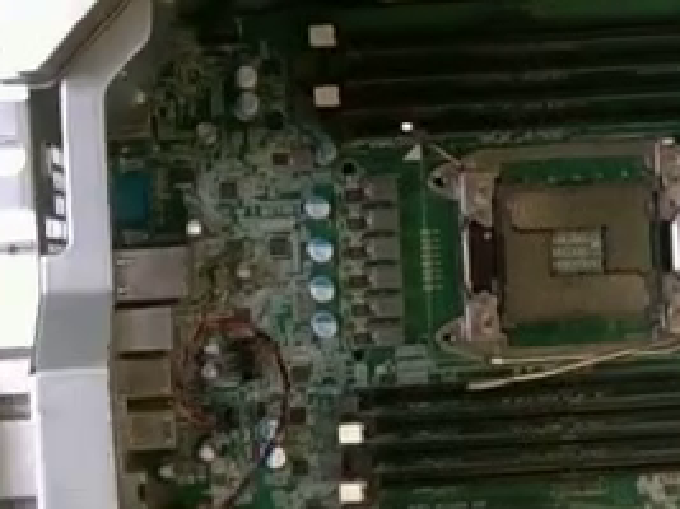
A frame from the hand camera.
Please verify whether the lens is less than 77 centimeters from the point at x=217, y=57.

Yes

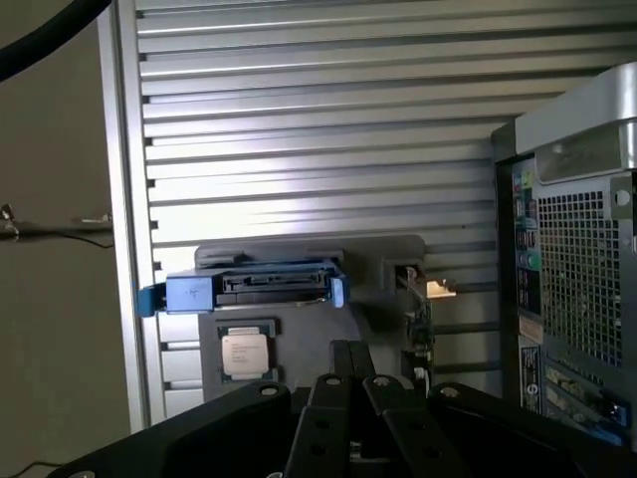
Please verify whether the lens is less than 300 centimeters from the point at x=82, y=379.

Yes

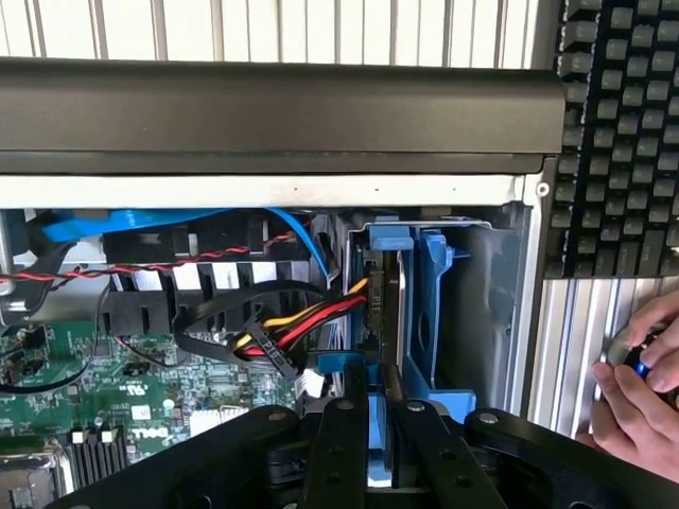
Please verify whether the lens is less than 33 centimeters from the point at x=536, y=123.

Yes

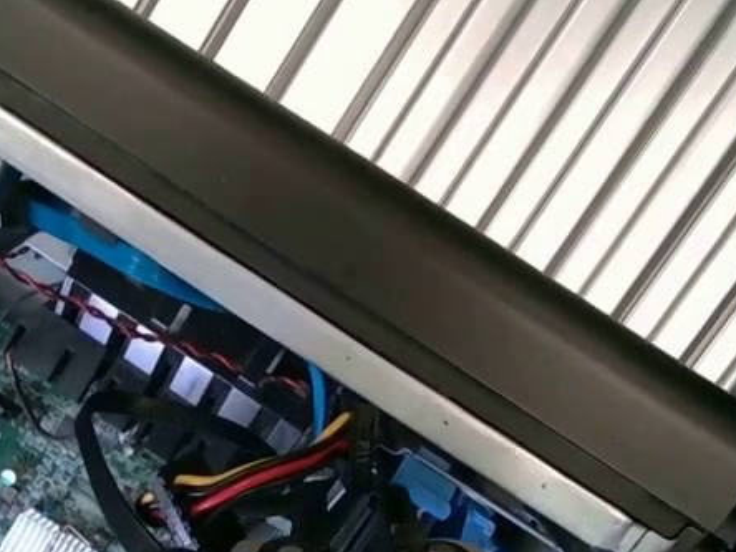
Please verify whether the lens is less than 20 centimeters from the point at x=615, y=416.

Yes

